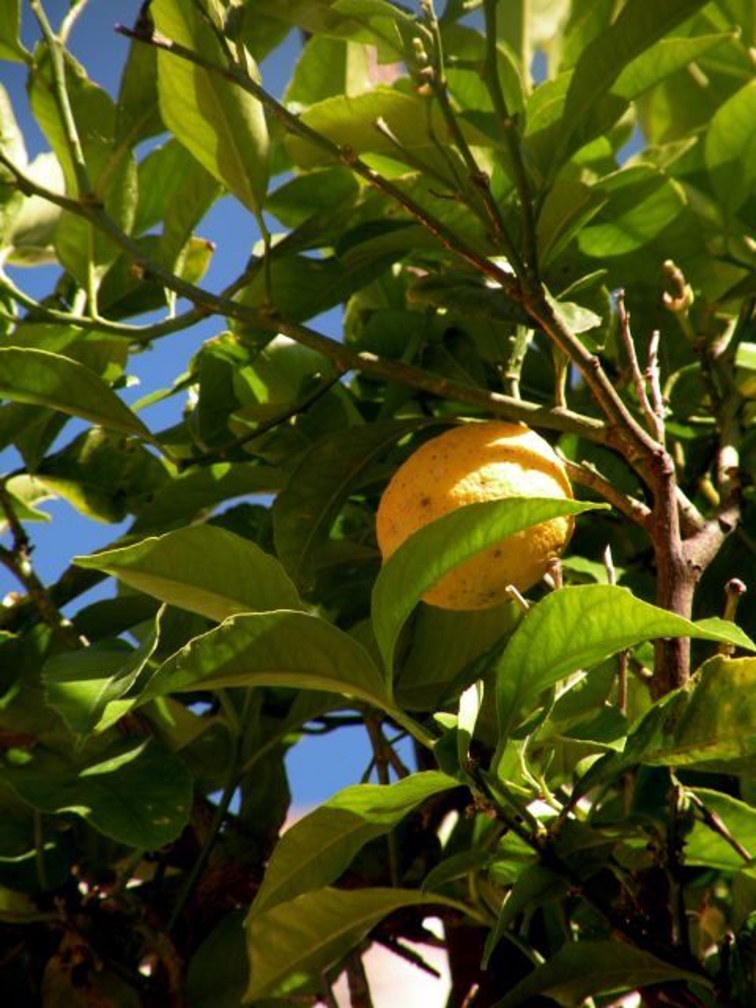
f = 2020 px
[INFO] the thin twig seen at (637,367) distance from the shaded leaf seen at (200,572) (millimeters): 195
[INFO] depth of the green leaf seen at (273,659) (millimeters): 675
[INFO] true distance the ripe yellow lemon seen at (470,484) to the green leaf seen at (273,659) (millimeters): 133
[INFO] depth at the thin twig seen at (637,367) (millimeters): 776
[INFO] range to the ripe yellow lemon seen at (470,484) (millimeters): 771
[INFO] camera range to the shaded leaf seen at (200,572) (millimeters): 694
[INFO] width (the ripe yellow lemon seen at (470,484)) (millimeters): 71
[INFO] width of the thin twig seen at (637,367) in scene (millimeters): 4
